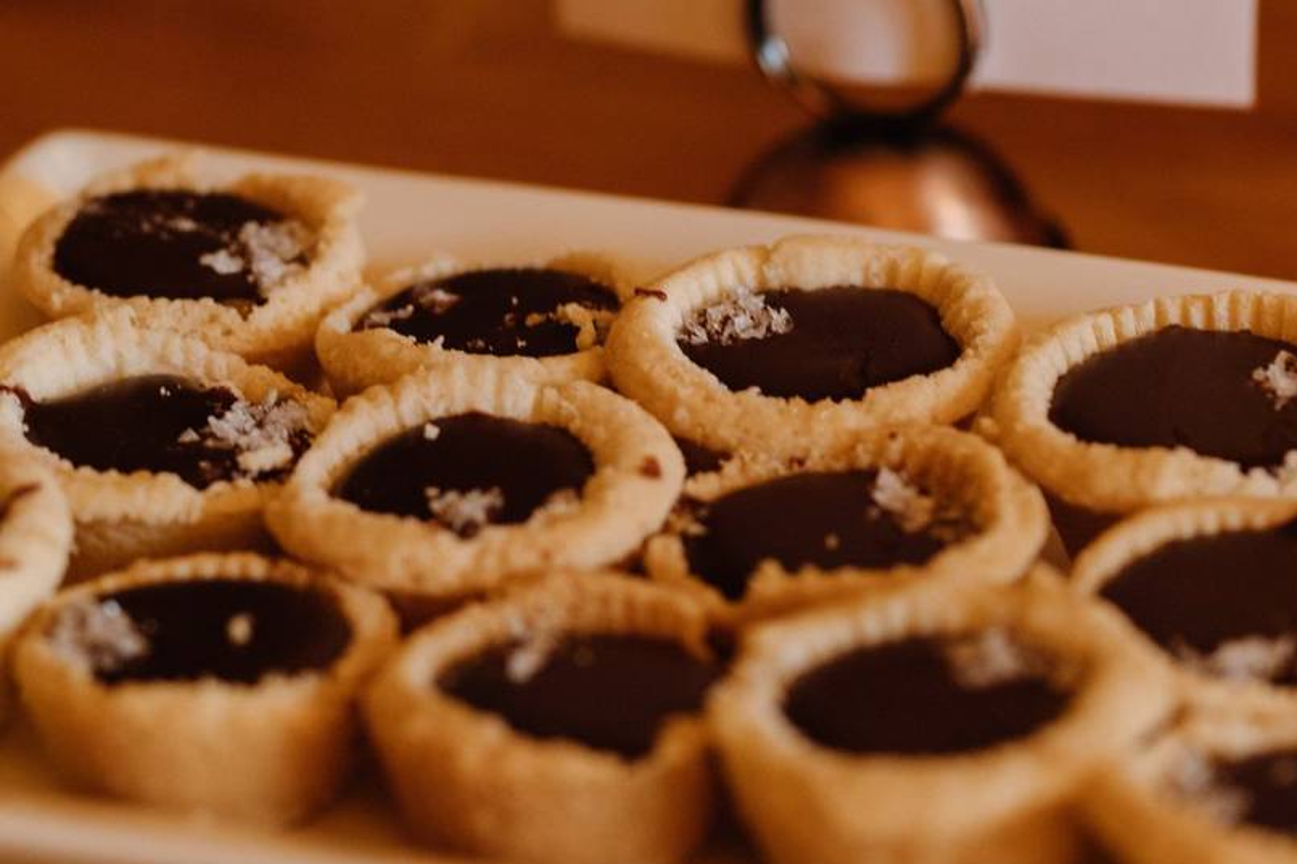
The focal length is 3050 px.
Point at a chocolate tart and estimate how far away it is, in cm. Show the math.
Location: (932, 748)
Edge pixels: (736, 800), (1167, 681)
Size in the image = √((1167 − 736)² + (800 − 681)²) = 447 px
Real size ≈ 4.9 cm
Distance = focal length × real size ÷ size in the image = 3050 × 4.9 ÷ 447 = 33.4 cm
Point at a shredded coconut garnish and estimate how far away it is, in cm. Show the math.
Location: (255, 432)
Edge pixels: (179, 441), (309, 425)
Size in the image = √((309 − 179)² + (441 − 425)²) = 131 px
Real size ≈ 1.7 cm
Distance = focal length × real size ÷ size in the image = 3050 × 1.7 ÷ 131 = 39.6 cm
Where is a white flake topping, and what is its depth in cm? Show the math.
Location: (1243, 657)
Edge pixels: (1180, 662), (1296, 655)
Size in the image = √((1296 − 1180)² + (662 − 655)²) = 116 px
Real size ≈ 1.3 cm
Distance = focal length × real size ÷ size in the image = 3050 × 1.3 ÷ 116 = 34.2 cm
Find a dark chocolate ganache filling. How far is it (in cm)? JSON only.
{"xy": [1206, 398], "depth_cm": 39.3}
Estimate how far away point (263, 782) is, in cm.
35.2
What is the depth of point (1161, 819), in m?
0.32
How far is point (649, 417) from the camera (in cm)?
39.3
